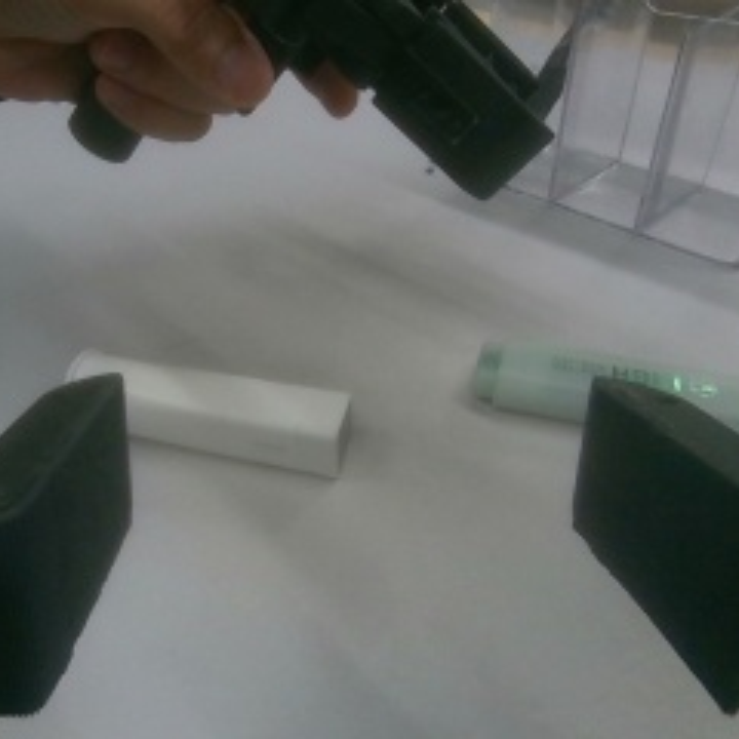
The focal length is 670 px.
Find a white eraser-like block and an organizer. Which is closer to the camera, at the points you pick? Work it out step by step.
White eraser-like block: at (250, 420), depth ≈ 19.7 cm
Organizer: at (712, 84), depth ≈ 23.2 cm
Comparison: 19.7 < 23.2
Answer: white eraser-like block
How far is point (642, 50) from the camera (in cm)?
24.3
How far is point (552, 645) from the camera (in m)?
0.16
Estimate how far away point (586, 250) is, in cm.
28.0
